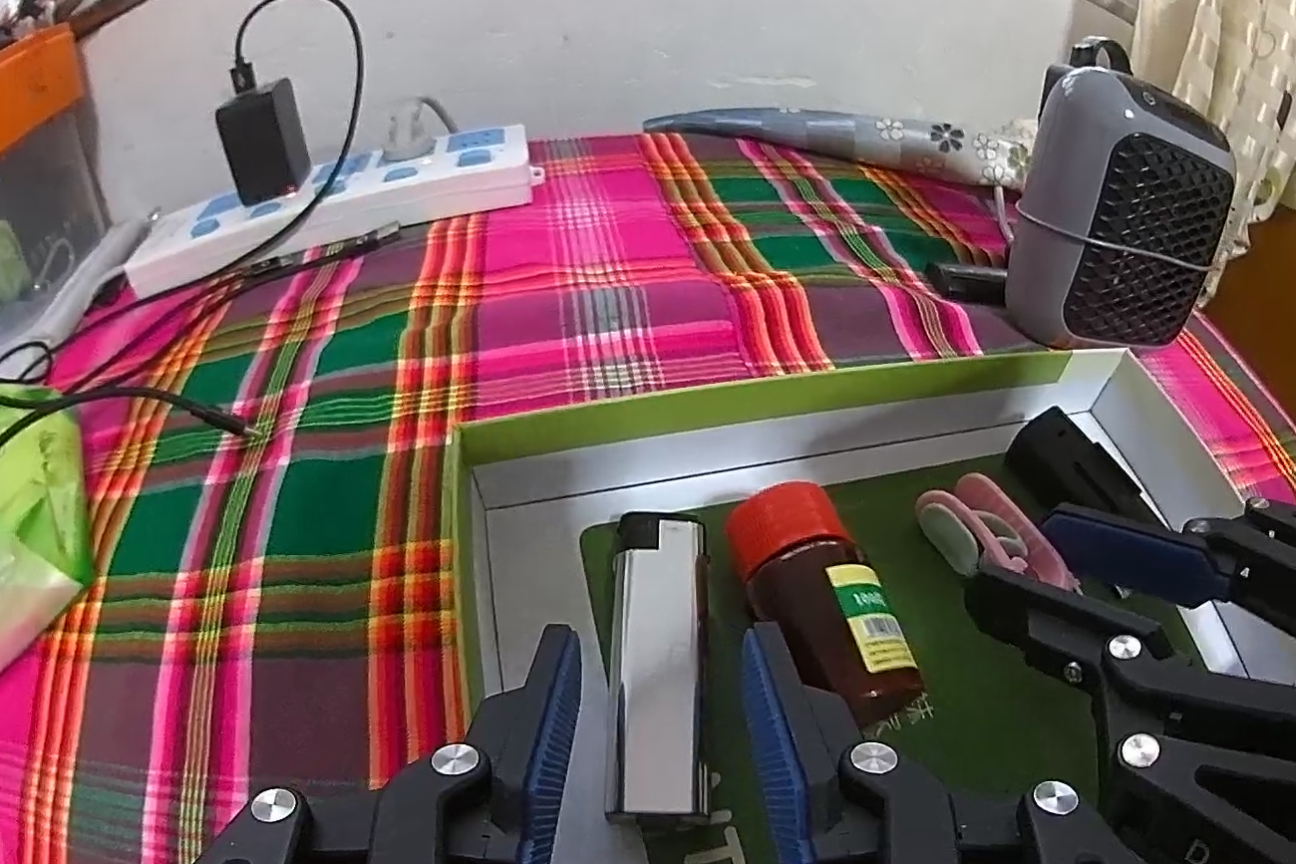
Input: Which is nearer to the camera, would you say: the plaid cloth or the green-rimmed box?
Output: the green-rimmed box
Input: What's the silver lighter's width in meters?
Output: about 0.022 m
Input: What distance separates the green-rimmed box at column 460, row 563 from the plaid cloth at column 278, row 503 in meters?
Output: about 0.093 m
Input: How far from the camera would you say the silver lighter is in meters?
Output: about 0.133 m
